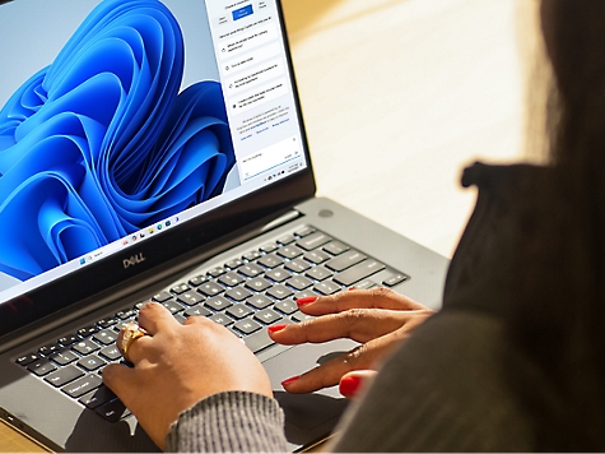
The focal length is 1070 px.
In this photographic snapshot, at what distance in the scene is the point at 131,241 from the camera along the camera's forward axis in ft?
3.36

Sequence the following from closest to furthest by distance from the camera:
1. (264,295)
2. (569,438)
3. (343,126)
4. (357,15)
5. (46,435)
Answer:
(569,438) < (46,435) < (264,295) < (343,126) < (357,15)

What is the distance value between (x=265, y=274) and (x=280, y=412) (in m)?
0.28

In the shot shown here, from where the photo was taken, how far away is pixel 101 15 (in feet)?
3.23

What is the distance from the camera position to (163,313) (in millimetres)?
938

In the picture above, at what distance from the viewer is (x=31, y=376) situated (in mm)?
907

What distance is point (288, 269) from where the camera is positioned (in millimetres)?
1053

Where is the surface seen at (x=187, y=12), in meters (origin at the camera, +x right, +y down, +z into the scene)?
(-0.11, -0.21, 1.03)

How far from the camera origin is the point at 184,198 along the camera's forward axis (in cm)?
105

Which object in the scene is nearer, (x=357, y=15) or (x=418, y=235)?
(x=418, y=235)

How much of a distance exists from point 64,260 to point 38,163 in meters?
0.10

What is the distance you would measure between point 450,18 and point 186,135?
0.73 m

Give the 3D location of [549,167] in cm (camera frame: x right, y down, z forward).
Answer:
(11, -3, 48)

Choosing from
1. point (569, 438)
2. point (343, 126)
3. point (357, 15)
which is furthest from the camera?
point (357, 15)

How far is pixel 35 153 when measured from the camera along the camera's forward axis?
3.08ft

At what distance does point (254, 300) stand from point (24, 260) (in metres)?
0.21

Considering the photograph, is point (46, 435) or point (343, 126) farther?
point (343, 126)

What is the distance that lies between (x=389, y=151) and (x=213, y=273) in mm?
353

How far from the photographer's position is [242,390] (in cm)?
79

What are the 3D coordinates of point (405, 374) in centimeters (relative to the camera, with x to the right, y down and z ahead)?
(5, 7, 53)

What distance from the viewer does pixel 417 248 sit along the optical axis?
109 cm

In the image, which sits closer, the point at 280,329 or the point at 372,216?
the point at 280,329

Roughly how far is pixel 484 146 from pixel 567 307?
0.85 meters
